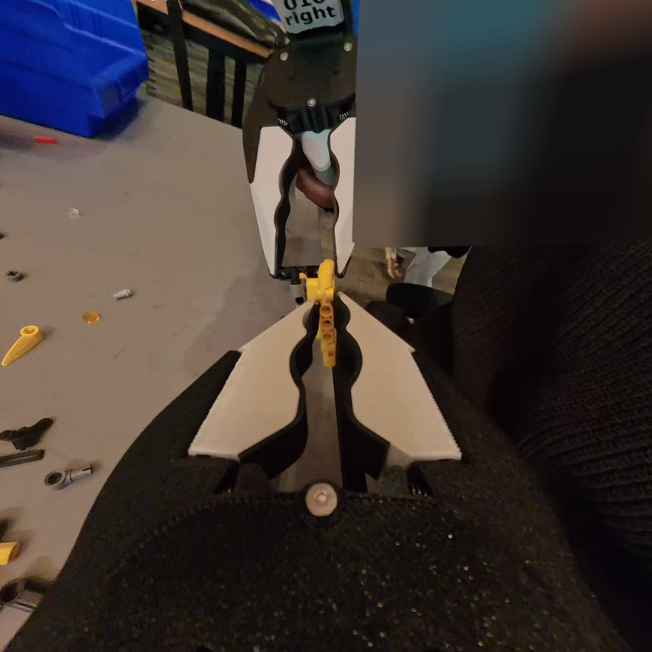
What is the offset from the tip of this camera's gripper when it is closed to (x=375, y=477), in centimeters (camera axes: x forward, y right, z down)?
(-7.8, 1.3, 5.6)

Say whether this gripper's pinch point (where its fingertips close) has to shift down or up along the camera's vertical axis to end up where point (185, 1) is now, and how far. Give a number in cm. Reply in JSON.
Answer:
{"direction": "up", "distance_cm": 121.0}

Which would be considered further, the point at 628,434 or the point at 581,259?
the point at 581,259

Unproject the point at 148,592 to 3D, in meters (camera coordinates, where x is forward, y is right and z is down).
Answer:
(0.041, -0.027, 0.040)

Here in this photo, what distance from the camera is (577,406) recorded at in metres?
0.159

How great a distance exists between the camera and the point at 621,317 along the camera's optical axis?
15.1 cm

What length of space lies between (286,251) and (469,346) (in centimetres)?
20.3

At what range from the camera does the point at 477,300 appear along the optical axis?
25.2 centimetres

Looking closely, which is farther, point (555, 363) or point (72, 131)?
point (72, 131)

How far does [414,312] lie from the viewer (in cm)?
39.9

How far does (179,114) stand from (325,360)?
0.498 meters

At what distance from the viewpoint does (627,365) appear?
0.474 ft

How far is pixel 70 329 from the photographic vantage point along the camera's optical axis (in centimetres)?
16.9

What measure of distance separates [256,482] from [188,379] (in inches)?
5.43

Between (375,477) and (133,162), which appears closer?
(375,477)

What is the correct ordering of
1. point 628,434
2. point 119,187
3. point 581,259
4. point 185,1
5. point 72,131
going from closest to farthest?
1. point 628,434
2. point 581,259
3. point 119,187
4. point 72,131
5. point 185,1

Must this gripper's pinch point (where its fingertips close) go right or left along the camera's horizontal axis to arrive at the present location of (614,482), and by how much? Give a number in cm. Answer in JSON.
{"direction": "right", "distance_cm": 14.4}

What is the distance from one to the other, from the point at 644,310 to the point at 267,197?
0.725 ft

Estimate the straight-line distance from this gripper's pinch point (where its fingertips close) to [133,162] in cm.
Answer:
31.1

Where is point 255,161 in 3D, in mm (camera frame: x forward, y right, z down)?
(184, -47, -111)

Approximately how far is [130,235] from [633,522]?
14.69 inches

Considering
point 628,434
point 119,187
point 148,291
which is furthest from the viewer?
point 119,187

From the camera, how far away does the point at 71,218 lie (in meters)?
0.225

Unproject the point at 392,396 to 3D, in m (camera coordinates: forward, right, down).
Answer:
(0.079, 0.019, 0.020)

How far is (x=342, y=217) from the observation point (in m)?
0.168

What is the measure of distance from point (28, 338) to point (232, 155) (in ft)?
1.166

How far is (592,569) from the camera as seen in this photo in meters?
0.152
